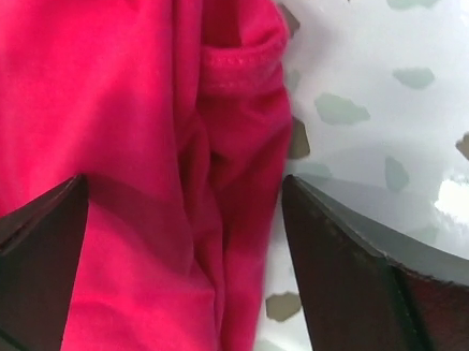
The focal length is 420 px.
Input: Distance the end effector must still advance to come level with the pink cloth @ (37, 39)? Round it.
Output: Approximately 3 cm.
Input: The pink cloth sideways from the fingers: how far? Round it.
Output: Left 5 cm.
